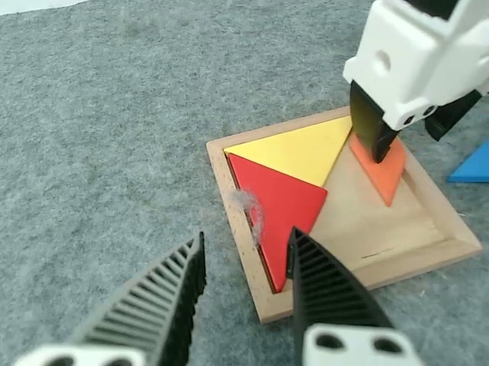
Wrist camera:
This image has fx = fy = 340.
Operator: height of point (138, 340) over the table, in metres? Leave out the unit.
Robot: 0.102
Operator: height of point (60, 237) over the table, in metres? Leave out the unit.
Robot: 0.000
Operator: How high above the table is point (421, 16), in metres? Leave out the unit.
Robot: 0.115
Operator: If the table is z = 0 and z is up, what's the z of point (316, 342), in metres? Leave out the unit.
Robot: 0.103
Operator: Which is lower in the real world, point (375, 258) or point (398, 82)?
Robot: point (375, 258)
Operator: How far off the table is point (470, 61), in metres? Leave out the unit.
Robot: 0.101
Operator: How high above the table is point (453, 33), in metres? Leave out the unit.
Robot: 0.113
